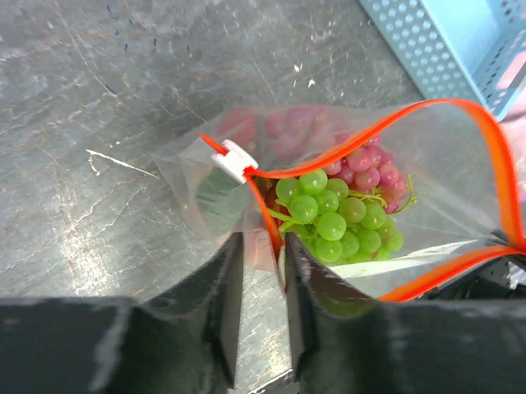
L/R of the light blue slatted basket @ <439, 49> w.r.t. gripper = right
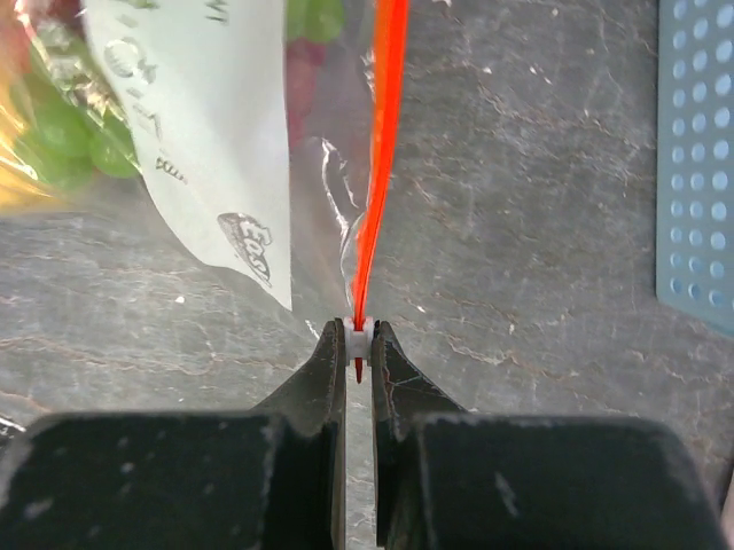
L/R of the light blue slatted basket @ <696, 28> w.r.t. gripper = right
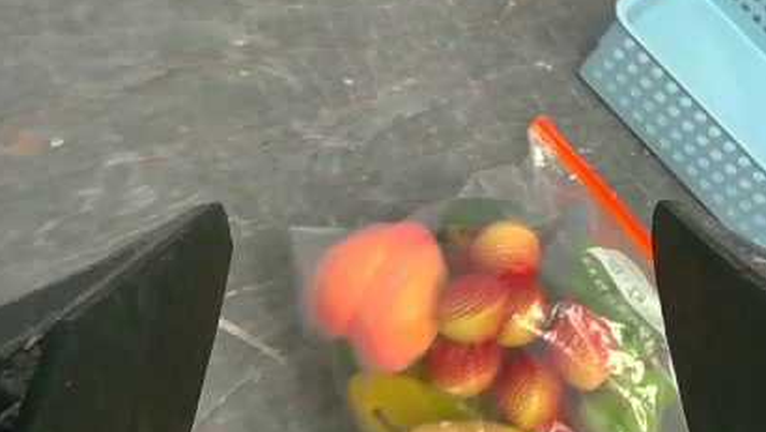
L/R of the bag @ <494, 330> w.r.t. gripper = right
